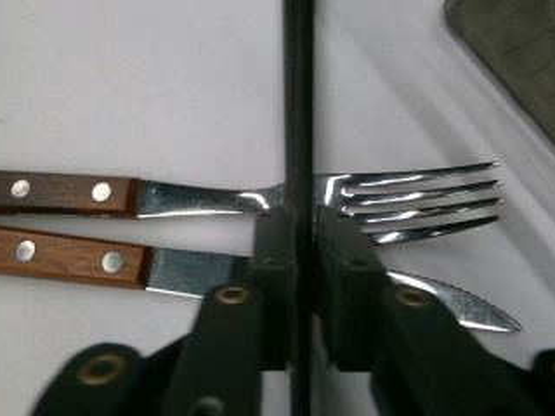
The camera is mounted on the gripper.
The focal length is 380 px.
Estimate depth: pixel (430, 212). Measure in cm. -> 11.6
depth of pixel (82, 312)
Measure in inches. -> 4.5
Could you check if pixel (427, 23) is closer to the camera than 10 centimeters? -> no
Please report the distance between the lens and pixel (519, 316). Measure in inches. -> 4.4
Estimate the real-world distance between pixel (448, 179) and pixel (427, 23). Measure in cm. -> 6.3
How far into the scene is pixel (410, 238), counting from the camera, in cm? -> 11.2
